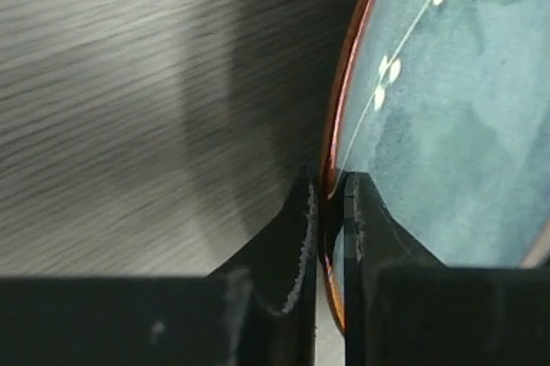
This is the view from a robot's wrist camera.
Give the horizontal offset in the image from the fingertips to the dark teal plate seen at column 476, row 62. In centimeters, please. My estimate is 5.2 cm to the right.
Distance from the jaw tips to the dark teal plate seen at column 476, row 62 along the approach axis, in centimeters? I'd say 6.8 cm.
